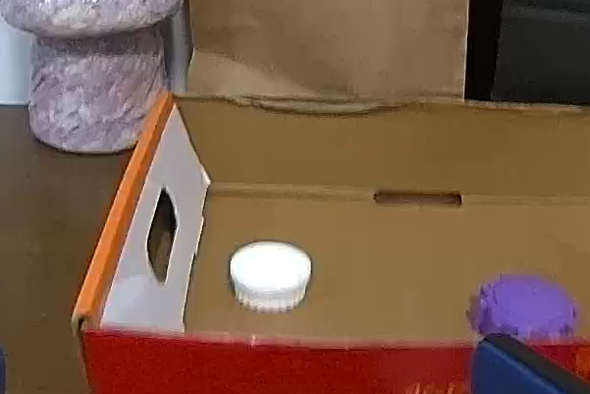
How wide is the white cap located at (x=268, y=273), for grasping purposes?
4.1 cm.

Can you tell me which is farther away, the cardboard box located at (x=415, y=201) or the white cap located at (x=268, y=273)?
The cardboard box.

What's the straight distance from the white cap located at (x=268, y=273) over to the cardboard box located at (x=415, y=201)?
14.6 cm.

